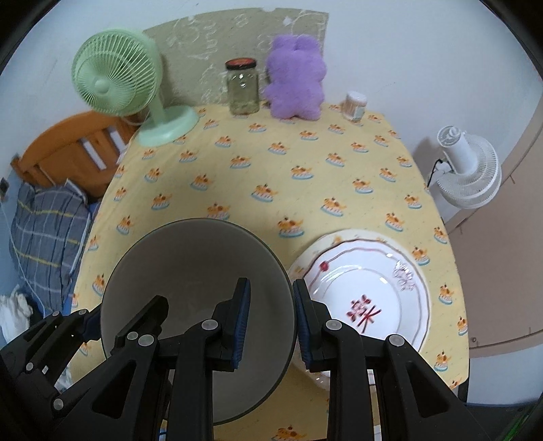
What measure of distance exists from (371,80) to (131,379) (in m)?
0.694

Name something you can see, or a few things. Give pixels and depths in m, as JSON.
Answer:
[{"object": "white plate", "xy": [390, 292], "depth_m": 0.236}]

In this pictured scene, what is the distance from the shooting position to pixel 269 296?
4.61 inches

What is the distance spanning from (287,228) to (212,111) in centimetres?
39.6

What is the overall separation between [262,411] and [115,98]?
1.816 feet

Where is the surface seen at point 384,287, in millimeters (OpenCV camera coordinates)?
(150, 72, 239)

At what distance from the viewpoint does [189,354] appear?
0.198 feet

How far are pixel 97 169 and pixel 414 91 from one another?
121.2 centimetres

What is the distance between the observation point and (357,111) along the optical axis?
1.421ft

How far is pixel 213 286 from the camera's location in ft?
0.473

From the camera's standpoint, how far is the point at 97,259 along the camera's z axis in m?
0.280

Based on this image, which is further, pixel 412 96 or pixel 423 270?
pixel 412 96

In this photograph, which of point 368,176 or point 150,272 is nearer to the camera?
point 150,272

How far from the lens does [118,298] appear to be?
0.360 ft

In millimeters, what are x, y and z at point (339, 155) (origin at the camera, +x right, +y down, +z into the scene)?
(140, -155, 389)

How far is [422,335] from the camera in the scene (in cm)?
18.2

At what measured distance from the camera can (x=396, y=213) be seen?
32.7 centimetres

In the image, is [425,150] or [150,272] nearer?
[150,272]
